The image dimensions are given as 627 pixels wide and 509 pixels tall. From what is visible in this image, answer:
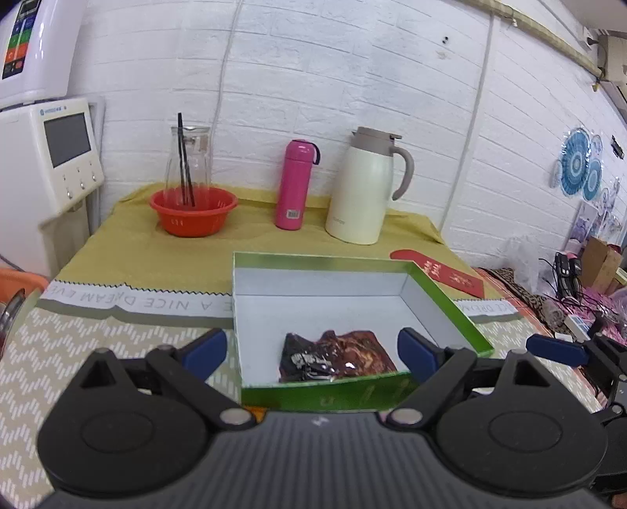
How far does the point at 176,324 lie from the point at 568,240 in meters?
1.582

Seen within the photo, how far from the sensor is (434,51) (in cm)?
57.4

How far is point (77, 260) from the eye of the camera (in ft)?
1.189

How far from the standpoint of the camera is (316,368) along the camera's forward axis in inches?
10.98

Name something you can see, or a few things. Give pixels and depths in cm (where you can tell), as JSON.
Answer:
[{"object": "orange bowl", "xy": [194, 215], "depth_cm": 47.2}, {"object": "pink flask", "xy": [294, 184], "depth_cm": 60.7}, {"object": "cream thermal jug", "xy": [364, 187], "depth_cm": 60.6}, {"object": "clear glass carafe", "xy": [187, 160]}, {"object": "green box", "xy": [448, 311], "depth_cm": 36.7}]

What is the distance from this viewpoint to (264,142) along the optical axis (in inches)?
24.31

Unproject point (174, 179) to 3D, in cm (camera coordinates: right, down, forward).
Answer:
(-28.1, -15.4, 49.0)

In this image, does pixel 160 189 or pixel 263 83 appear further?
pixel 160 189

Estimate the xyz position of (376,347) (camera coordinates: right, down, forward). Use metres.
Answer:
(0.065, 0.108, 0.345)

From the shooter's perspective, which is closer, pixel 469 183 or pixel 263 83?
pixel 263 83

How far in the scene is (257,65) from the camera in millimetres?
526

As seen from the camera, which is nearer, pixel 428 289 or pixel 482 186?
pixel 428 289

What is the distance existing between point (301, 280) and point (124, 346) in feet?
0.826

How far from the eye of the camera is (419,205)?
79.0 cm

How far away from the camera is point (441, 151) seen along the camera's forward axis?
0.720 meters

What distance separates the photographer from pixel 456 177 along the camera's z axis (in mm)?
772

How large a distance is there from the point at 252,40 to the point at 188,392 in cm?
68.0

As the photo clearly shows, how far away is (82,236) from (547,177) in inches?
59.79
